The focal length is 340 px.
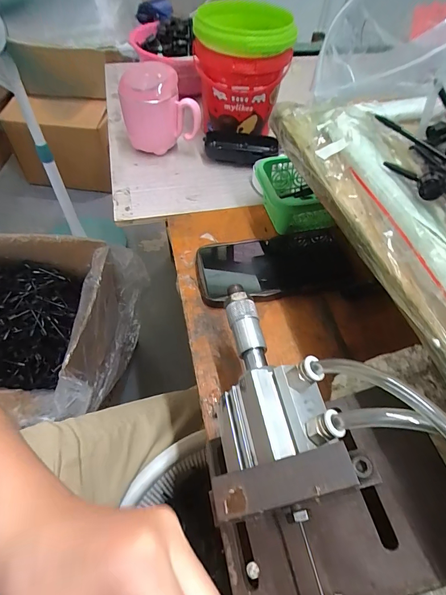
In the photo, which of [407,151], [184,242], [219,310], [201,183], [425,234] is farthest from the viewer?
[201,183]

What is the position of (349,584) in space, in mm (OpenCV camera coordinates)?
(71, 161, 194)

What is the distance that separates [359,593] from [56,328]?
2.437ft

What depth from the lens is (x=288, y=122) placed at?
0.999ft

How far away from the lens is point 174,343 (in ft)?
3.834

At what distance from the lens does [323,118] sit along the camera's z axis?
28.5cm

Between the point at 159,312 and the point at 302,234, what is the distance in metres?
0.807

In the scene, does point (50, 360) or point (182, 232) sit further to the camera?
point (50, 360)

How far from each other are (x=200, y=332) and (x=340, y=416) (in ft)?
0.572

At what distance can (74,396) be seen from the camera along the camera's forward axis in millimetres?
612

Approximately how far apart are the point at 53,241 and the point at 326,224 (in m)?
0.625

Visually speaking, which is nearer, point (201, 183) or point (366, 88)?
point (366, 88)

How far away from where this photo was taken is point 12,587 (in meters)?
0.148

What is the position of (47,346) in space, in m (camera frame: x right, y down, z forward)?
(-0.391, 0.108, 0.765)

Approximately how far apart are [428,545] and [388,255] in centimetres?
16.7

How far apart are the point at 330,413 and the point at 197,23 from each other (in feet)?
1.629

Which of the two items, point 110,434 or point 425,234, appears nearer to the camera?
point 425,234

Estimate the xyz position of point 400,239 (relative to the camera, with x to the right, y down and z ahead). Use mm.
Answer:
(110, -36, 207)

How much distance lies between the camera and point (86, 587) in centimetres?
13.9

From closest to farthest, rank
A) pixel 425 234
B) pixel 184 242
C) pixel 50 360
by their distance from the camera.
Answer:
pixel 425 234 → pixel 184 242 → pixel 50 360

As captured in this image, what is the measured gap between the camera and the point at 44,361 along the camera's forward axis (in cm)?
76.4

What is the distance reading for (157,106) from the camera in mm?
440

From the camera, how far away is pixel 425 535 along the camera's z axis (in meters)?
0.197
